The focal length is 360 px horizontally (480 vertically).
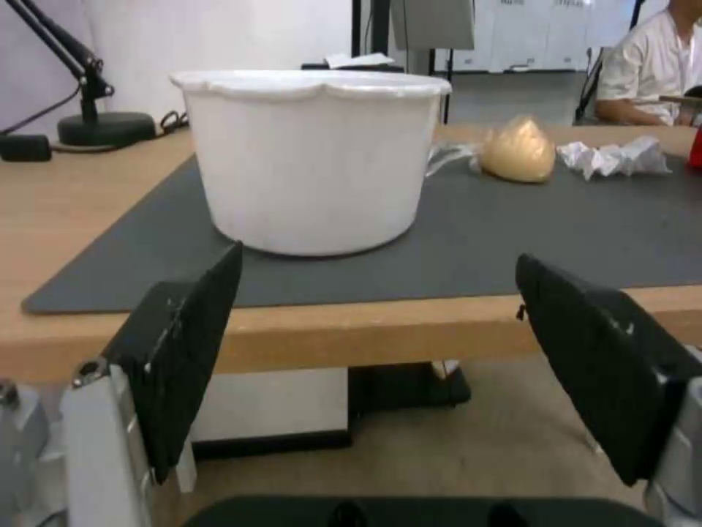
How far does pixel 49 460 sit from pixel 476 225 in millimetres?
320

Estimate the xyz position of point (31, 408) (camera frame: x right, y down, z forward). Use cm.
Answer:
(-6.5, 2.2, 7.1)

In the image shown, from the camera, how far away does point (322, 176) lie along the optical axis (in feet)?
0.770

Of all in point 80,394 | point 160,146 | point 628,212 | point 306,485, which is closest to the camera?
point 80,394

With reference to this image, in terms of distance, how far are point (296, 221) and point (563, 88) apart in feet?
11.374

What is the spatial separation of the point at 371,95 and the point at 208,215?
19.0 cm

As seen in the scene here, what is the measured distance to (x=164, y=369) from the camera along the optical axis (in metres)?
0.080

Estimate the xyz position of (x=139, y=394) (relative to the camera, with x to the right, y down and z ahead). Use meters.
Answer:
(-0.046, 0.021, 0.075)

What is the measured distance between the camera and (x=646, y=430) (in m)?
0.075

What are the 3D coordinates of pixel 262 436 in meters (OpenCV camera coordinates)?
(-0.281, 0.409, 1.117)

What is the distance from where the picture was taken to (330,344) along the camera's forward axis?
0.216m

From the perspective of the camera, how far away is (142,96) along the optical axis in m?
0.810

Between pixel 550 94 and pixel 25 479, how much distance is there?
11.779ft

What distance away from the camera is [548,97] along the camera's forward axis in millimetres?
3009

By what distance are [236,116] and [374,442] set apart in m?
1.065

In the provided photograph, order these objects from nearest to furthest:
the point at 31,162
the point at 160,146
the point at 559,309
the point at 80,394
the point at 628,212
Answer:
the point at 80,394 → the point at 559,309 → the point at 628,212 → the point at 31,162 → the point at 160,146

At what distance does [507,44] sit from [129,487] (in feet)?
10.434

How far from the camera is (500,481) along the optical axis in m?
1.051

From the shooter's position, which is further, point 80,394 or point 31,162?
point 31,162

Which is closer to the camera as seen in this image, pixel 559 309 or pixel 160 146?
pixel 559 309

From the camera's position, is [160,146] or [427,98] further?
[160,146]

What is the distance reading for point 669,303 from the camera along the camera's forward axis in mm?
234

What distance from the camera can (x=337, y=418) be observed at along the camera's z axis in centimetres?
112.5
